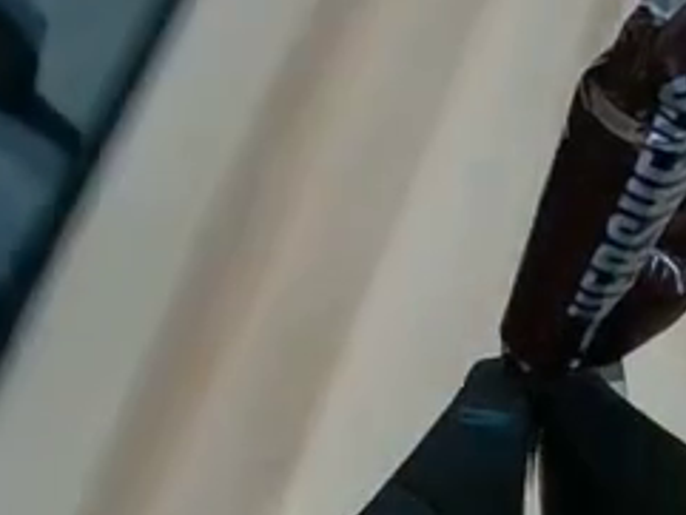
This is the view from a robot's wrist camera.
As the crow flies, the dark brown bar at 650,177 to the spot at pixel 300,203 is 221 millimetres.
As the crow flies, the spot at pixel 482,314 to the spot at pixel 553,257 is 158 millimetres.
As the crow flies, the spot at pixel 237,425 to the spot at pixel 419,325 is 64 millimetres.
